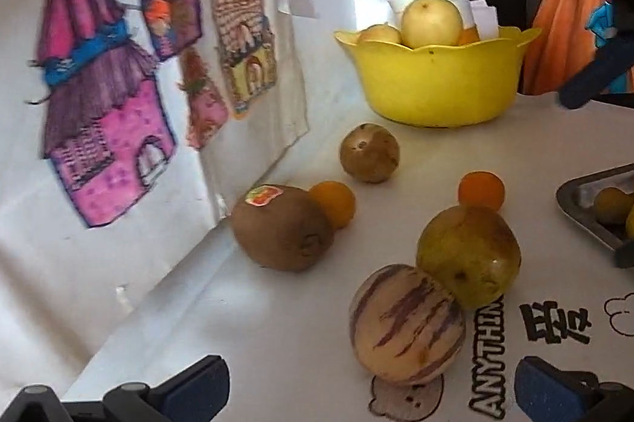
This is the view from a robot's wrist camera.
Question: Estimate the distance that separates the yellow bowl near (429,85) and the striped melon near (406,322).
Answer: 29.2 cm

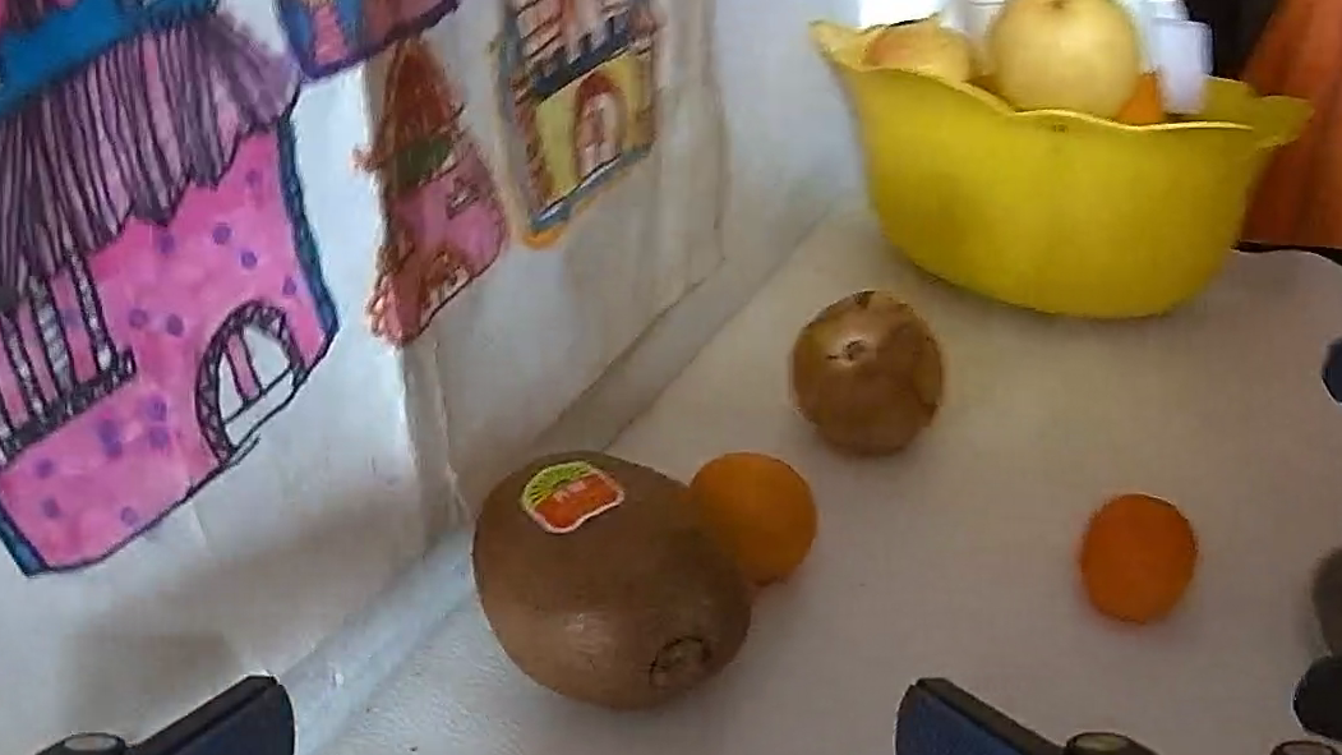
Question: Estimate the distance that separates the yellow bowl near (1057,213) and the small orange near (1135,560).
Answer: 15.2 cm

